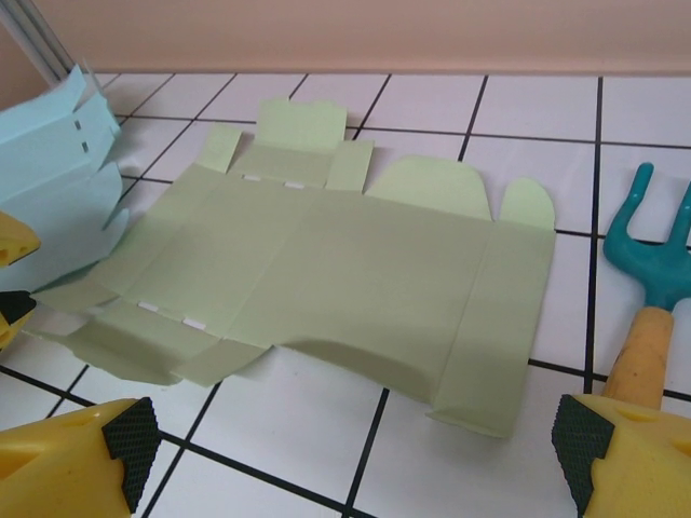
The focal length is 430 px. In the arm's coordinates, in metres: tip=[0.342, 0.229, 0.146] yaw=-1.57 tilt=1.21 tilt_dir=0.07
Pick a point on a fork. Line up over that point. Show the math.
Fork: pixel (648, 291)
Going straight down, the gripper lands: below the image
Error right in the image ≈ 0.148 m
Error up in the image ≈ 0.111 m
Image right, in the arm's axes = (cos(yaw), sin(yaw)) = (cos(-1.57), sin(-1.57)) = (0.001, -1.000)
Image up, in the arm's axes = (-sin(yaw), cos(yaw)) = (1.000, 0.001)
Move = error right × image right + error up × image up = 0.148 × (0.001, -1.000) + 0.111 × (1.000, 0.001) = (0.111, -0.148) m
Target = tip + move = (0.342, 0.229) + (0.111, -0.148) = (0.453, 0.081) m
Distance to move = √(0.111² + (-0.148)²) = 0.185 m
Lined up to begin with (within 0.02 m)? 0.185 ≥ 0.02, so no
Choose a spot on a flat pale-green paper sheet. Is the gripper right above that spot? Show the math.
Flat pale-green paper sheet: pixel (324, 271)
Going straight down, the gripper lands: below the image
Error right in the image ≈ -0.042 m
Error up in the image ≈ 0.160 m
Image right, in the arm's axes = (cos(yaw), sin(yaw)) = (cos(-1.57), sin(-1.57)) = (0.001, -1.000)
Image up, in the arm's axes = (-sin(yaw), cos(yaw)) = (1.000, 0.001)
Move = error right × image right + error up × image up = -0.042 × (0.001, -1.000) + 0.160 × (1.000, 0.001) = (0.160, 0.042) m
Target = tip + move = (0.342, 0.229) + (0.160, 0.042) = (0.502, 0.271) m
Distance to move = √(0.160² + 0.042²) = 0.165 m
Lined up (within 0.02 m)? 0.165 ≥ 0.02, so no
